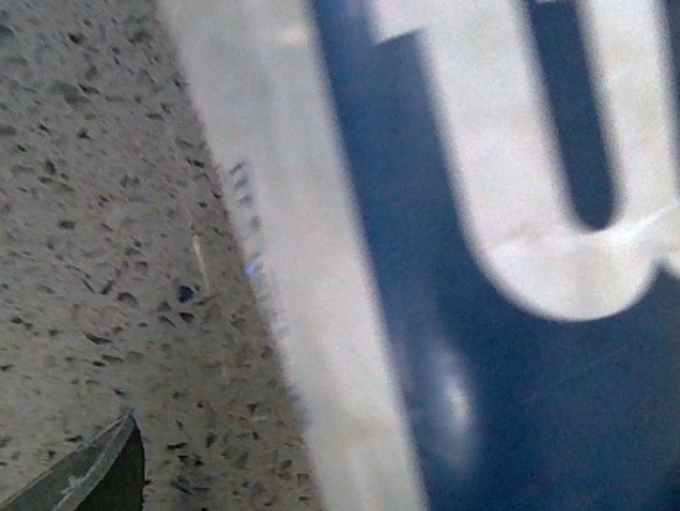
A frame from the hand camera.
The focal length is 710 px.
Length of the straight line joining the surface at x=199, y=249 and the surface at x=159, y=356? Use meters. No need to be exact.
0.02 meters
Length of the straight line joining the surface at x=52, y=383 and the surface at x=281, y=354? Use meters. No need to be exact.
0.03 meters
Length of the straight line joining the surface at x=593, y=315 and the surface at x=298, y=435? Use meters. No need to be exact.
0.06 meters
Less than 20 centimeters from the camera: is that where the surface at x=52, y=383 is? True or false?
True
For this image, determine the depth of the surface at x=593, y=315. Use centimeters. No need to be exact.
8 centimeters
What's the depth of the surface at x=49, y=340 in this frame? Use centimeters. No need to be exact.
11 centimeters
